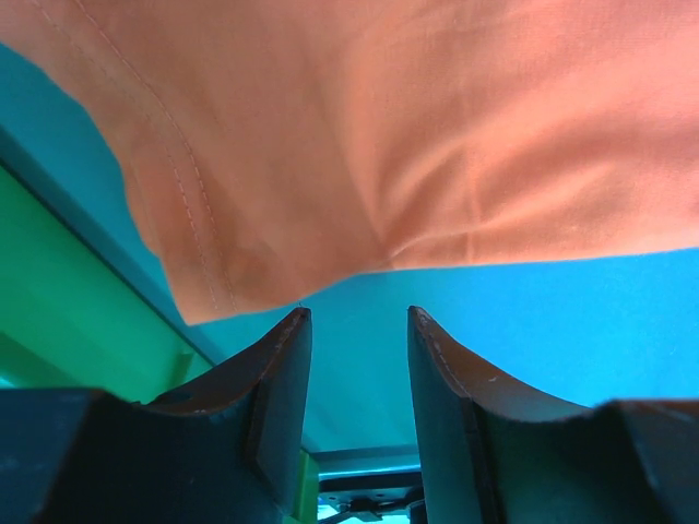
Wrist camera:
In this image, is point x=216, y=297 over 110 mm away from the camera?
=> yes
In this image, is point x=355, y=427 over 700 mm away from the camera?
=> no
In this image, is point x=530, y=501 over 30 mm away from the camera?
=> yes
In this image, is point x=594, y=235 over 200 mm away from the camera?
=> no
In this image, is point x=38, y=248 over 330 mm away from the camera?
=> no
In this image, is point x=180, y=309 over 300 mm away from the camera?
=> no
